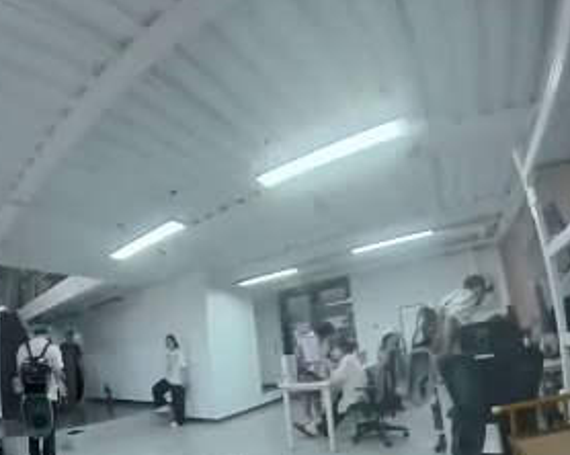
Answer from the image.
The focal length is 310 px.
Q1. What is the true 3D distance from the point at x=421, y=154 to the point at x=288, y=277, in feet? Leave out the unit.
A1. 10

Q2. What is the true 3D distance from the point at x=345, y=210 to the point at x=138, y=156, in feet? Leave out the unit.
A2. 9

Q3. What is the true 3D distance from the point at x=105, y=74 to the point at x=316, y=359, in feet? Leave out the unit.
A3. 11

